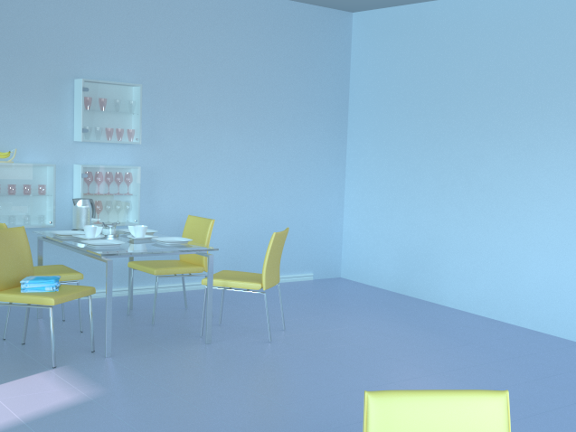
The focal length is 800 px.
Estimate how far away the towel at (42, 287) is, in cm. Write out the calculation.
Edge pixels: (20, 288), (59, 287)
True size ≈ 21.5 cm
Size in the image = √((59 - 20)² + (288 - 287)²) = 39 px
Distance = focal length · true size / size in the image = 800 · 21.5 / 39 = 441.0 cm
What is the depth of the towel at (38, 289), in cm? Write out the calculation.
Edge pixels: (20, 291), (59, 288)
True size ≈ 21.5 cm
Size in the image = √((59 - 20)² + (291 - 288)²) = 39 px
Distance = focal length · true size / size in the image = 800 · 21.5 / 39 = 441.0 cm
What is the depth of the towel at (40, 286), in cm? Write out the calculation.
Edge pixels: (20, 286), (59, 286)
True size ≈ 21.7 cm
Size in the image = 59 - 20 = 39 px
Distance = focal length · true size / size in the image = 800 · 21.7 / 39 = 445.1 cm
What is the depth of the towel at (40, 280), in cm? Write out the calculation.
Edge pixels: (21, 280), (60, 278)
True size ≈ 21.7 cm
Size in the image = √((60 - 21)² + (280 - 278)²) = 39 px
Distance = focal length · true size / size in the image = 800 · 21.7 / 39 = 445.1 cm
